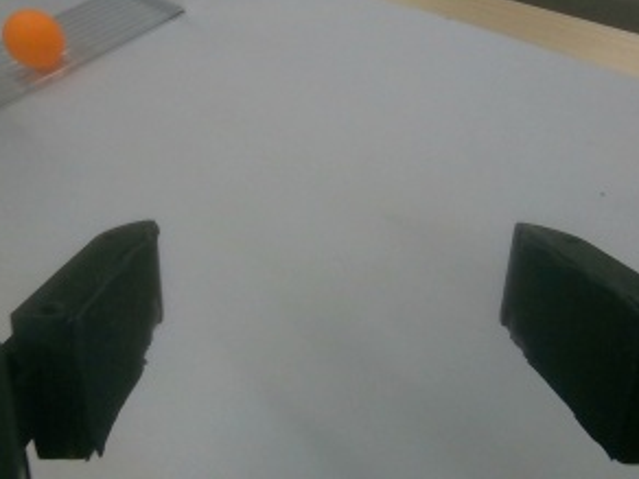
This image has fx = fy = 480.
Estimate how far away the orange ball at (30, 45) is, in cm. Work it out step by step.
Actual size ≈ 4.1 cm
Edges: (16, 60), (56, 19)
Size in the image = √((56 - 16)² + (60 - 19)²) = 57 px
Depth = focal length · actual size / size in the image = 480 · 4.1 / 57 = 34.5 cm
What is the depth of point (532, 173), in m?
0.26
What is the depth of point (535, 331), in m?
0.09
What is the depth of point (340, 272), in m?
0.23
